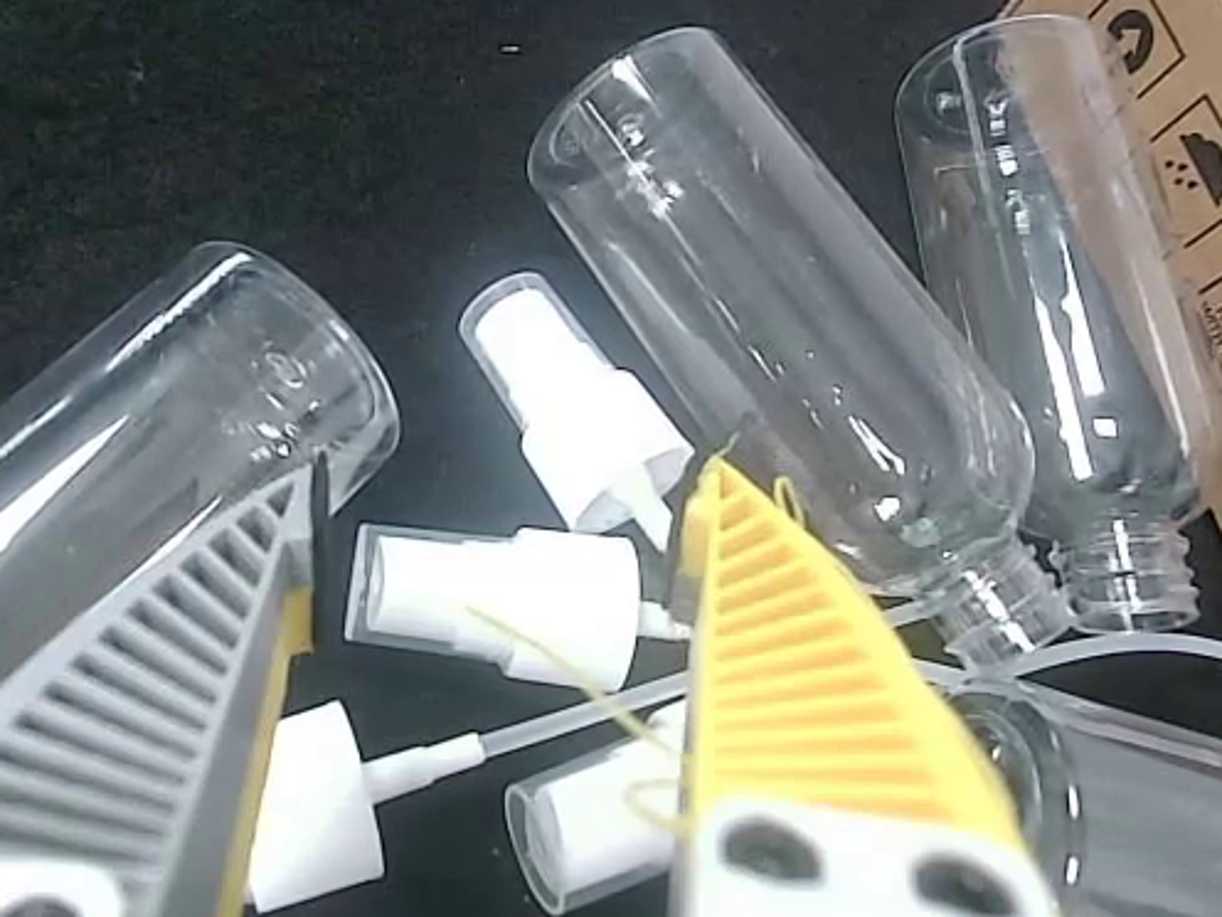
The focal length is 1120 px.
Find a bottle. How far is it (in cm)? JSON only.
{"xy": [809, 358], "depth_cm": 17.6}
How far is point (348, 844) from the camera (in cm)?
16.1
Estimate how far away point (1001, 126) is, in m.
0.211
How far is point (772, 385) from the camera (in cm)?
17.7
